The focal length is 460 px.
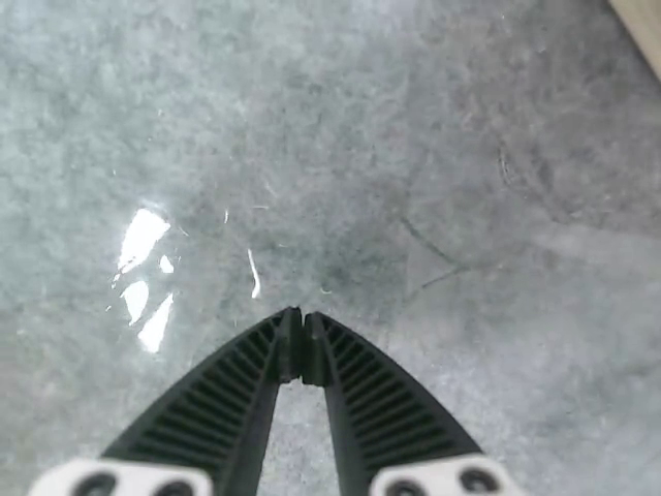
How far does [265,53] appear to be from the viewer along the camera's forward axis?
0.13 m

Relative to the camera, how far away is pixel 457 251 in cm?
13.6

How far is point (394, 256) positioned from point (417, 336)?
0.03 meters

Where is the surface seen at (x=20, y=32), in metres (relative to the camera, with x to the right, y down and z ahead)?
(-0.088, -0.059, 0.126)

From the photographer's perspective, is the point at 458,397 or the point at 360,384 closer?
the point at 360,384

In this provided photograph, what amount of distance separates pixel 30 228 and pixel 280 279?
0.07m

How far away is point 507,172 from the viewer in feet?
0.43

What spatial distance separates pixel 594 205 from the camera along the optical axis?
0.13 meters

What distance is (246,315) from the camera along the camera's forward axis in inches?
5.56

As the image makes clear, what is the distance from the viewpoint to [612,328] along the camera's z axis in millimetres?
139

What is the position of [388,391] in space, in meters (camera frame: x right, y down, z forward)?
(0.010, 0.030, 0.097)

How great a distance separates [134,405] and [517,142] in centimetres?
14.0

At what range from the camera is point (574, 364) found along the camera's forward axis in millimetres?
142

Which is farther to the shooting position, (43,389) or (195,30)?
(43,389)

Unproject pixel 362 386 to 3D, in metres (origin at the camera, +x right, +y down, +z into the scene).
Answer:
(0.005, 0.029, 0.098)

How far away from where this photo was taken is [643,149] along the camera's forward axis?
0.421ft

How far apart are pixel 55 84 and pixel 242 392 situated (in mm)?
101

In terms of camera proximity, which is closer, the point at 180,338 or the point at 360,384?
the point at 360,384

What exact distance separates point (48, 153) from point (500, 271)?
13.4 centimetres

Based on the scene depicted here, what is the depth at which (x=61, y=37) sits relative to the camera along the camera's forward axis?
4.97 inches

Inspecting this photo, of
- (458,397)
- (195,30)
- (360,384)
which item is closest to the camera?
(360,384)

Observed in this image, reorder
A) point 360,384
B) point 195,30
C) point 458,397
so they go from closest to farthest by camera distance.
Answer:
point 360,384 → point 195,30 → point 458,397
